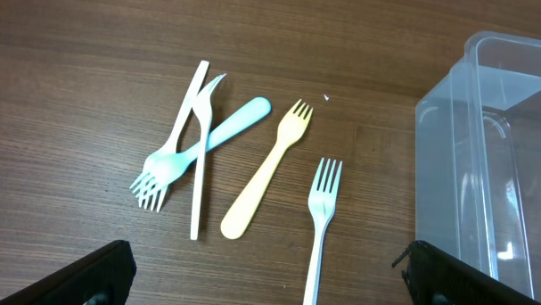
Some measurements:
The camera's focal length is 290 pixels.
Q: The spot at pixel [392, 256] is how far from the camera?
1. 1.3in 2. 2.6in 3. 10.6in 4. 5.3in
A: 3
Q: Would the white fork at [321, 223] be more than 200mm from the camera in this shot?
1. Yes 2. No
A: 1
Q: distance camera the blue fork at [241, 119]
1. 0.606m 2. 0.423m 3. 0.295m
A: 3
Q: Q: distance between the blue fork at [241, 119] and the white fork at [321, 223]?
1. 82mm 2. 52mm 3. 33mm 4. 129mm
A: 4
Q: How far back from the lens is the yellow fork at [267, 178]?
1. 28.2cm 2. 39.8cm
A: 1
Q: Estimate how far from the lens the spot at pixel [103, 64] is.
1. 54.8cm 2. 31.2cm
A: 2
